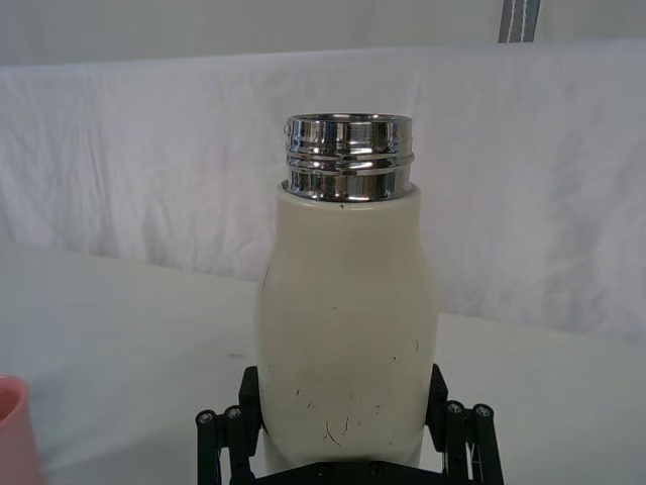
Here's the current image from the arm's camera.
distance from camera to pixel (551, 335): 0.440 m
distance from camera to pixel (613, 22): 0.576 m
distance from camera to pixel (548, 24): 0.601 m
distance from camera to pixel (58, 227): 0.771 m
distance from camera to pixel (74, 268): 0.630 m
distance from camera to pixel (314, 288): 0.123 m
